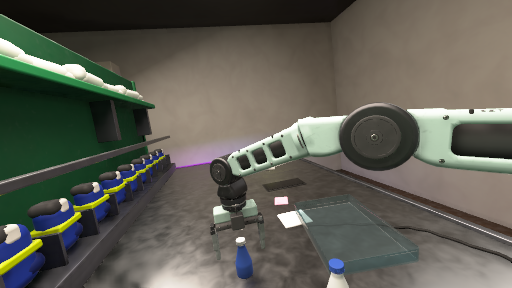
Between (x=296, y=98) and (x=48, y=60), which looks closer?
(x=48, y=60)

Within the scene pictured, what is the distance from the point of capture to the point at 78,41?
10.052ft

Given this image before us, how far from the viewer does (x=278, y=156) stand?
423 millimetres

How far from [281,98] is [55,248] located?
3.55 m

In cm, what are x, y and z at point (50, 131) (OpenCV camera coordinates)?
(-108.6, -6.6, 108.3)

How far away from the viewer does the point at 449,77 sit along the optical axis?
211.5 centimetres

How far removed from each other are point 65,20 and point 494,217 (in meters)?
5.38

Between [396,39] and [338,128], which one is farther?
[396,39]

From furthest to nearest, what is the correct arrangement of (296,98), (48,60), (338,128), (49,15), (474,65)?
(296,98) → (49,15) → (474,65) → (48,60) → (338,128)

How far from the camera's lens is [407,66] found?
2532 millimetres

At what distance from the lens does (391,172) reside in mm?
3007

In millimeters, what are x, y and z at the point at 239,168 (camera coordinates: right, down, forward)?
(-38, 56, 470)

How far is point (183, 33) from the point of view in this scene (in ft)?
10.99

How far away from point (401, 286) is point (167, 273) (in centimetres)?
66.6

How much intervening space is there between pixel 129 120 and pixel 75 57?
32.79 inches

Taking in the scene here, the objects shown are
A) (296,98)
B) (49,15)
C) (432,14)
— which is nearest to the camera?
(432,14)

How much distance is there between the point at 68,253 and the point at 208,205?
23.33 inches

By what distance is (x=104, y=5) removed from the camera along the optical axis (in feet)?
8.26

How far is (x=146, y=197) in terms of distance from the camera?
4.274 feet

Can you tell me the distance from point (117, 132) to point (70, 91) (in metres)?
0.48

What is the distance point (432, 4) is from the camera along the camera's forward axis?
216.6 cm

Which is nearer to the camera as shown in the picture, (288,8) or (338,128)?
(338,128)

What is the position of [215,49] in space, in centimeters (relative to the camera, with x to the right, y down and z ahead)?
(-68.7, -160.3, 347.8)
